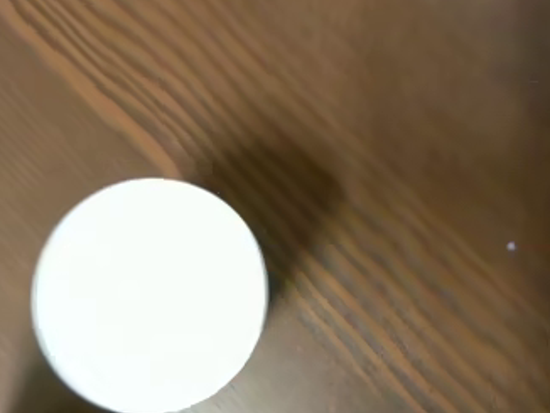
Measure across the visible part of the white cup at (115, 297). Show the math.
Real size ~ 8.0 cm
Opposite edges: (31, 297), (267, 297)
Size in pixels = 267 - 31 = 236 px
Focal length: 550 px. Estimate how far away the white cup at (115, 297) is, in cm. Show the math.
Distance from the camera = focal length * real size / size in pixels = 550 * 8.0 / 236 = 18.6 cm
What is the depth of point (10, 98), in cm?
28.2
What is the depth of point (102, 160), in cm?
27.6
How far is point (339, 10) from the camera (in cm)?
27.3
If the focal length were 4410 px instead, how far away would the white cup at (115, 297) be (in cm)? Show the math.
Distance from the camera = focal length * real size / size in pixels = 4410 * 8.0 / 236 = 149.5 cm
